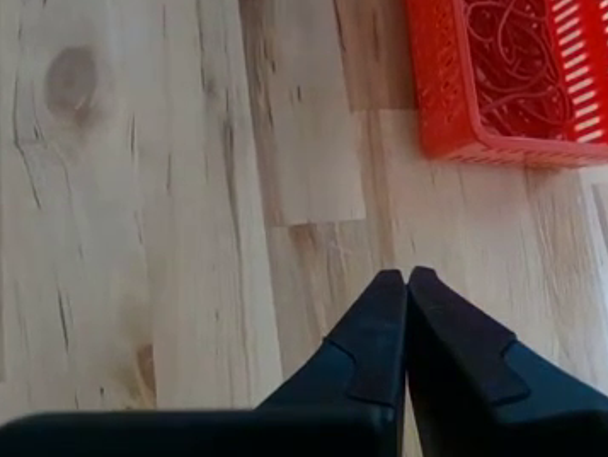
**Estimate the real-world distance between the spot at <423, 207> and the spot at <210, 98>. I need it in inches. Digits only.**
4.0

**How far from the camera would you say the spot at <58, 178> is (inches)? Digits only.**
7.9

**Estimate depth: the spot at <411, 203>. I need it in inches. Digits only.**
9.5

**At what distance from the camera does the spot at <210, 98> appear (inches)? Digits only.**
8.8

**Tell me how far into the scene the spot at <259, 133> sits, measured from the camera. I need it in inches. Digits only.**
8.9

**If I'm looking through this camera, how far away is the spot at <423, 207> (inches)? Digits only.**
9.5

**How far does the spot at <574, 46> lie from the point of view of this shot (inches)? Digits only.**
10.7

